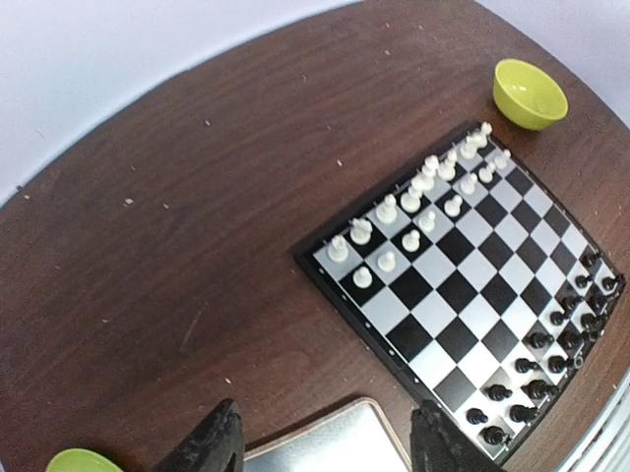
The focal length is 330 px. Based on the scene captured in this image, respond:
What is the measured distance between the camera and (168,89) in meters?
0.417

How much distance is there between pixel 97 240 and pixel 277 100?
0.282 metres

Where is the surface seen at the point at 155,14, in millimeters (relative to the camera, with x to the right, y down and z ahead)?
(-236, -324, 346)

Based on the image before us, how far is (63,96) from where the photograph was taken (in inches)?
13.53

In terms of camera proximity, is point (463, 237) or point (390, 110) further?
point (390, 110)

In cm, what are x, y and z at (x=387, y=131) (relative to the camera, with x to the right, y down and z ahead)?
(7.6, -13.6, 37.7)

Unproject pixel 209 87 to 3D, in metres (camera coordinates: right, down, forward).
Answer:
(-0.161, -0.223, 0.413)

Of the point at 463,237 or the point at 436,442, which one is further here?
the point at 463,237

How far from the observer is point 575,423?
24.7cm

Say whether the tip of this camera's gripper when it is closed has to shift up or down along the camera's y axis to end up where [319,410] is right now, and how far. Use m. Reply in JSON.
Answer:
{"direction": "down", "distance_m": 0.093}

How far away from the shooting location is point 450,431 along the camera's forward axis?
7.0 centimetres

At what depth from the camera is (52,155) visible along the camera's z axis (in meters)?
0.386

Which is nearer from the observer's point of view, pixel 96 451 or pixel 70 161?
pixel 96 451

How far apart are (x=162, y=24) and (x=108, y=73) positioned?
0.106 metres

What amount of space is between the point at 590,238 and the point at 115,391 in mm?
556

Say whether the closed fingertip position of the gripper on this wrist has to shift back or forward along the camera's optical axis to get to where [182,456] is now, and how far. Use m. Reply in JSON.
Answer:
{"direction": "back", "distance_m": 0.034}

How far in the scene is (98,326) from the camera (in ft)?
0.961

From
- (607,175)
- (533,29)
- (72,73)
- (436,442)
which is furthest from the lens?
(533,29)

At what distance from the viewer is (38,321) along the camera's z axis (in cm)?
29.2

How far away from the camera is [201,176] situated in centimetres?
35.6

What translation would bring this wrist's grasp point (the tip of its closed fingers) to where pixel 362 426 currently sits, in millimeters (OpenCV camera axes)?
(33, 106, 167)

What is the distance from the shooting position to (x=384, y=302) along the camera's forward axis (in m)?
0.286

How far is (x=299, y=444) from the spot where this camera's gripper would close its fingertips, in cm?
20.4

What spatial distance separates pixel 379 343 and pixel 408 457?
0.110 metres

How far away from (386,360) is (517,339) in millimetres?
130

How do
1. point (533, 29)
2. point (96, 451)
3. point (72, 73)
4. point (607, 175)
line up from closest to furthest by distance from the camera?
1. point (96, 451)
2. point (72, 73)
3. point (607, 175)
4. point (533, 29)

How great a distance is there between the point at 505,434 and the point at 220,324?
0.275 meters
